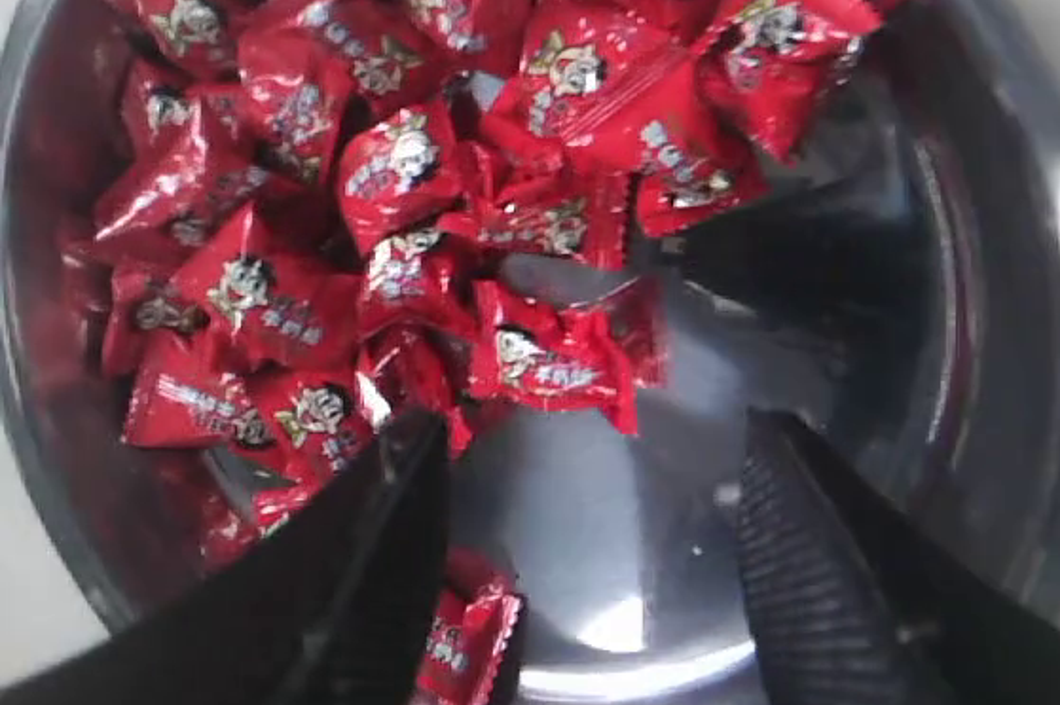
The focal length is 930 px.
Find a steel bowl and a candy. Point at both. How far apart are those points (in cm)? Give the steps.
Steel bowl: at (913, 300), depth ≈ 19.1 cm
Candy: at (275, 304), depth ≈ 19.8 cm
Gap in the image plane ≈ 13.2 cm
Depth gap = 19.8 - 19.1 = 0.7 cm
Total distance = sqrt(gap in the image plane^2 + depth gap^2) = sqrt(13.2^2 + 0.7^2) = 13.2 cm
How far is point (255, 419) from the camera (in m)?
0.225
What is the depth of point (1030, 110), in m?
0.147
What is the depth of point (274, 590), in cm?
7.5
